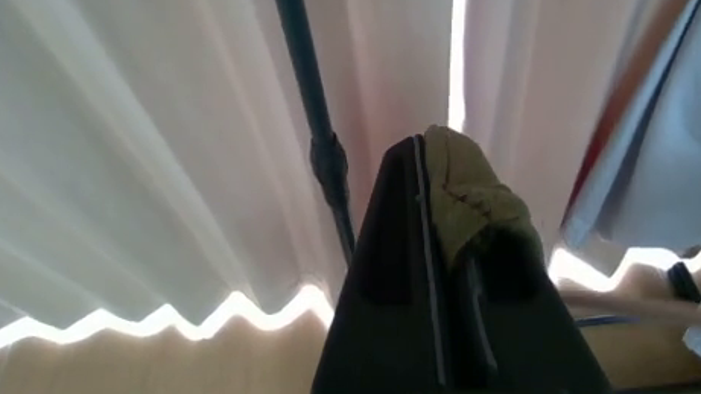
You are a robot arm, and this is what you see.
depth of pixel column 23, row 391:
128.3 centimeters.
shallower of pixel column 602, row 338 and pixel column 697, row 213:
Pixel column 697, row 213.
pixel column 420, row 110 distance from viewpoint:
61.6 centimeters.
